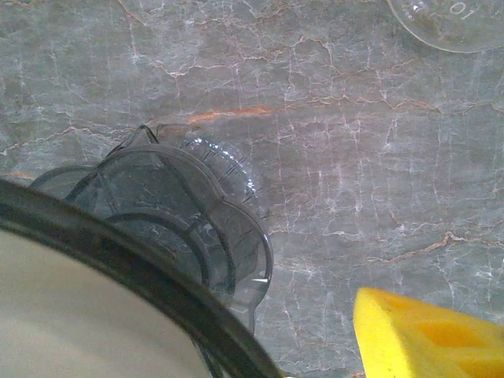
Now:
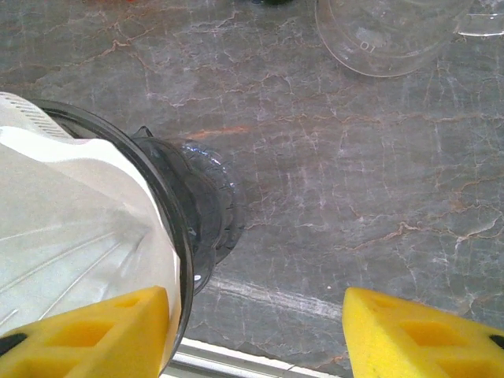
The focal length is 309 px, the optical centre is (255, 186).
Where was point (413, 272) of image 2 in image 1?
[452, 286]
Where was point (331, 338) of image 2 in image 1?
[354, 354]
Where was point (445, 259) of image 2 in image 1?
[489, 273]
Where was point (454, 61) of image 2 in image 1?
out of view
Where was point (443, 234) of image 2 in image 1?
[492, 246]
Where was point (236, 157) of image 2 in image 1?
[255, 147]
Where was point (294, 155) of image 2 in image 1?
[329, 148]
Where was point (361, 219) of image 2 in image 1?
[402, 227]
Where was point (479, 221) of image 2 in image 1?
out of view
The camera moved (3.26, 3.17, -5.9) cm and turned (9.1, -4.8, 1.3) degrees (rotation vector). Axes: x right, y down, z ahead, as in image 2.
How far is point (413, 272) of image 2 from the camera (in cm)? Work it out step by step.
In image 1: (452, 286)
Lens distortion: small
Without the rotation = (452, 286) rotated by (-9.1, 4.8, -1.3) degrees = (510, 347)
Parallax in x = 510 - 413 = 97 px
Pixels from centre = 510 - 255 = 255 px
Depth = (focal length * move right - pixels from centre * move ahead) / parallax = (309 * 3.26 - 255 * (-5.9)) / 97 = (1007.34 - (-1504.5)) / 97 = 2511.84 / 97 = 25.9 cm
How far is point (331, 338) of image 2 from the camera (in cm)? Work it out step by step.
In image 1: (354, 354)
Lens distortion: small
Without the rotation = (354, 354) rotated by (-9.1, 4.8, -1.3) degrees = (401, 429)
Parallax in y = 429 - 338 = 91 px
Pixels from centre = 429 - 186 = 243 px
Depth = (focal length * move down - pixels from centre * move ahead) / parallax = (309 * 3.17 - 243 * (-5.9)) / 91 = (979.53 - (-1433.7)) / 91 = 2413.23 / 91 = 26.5 cm
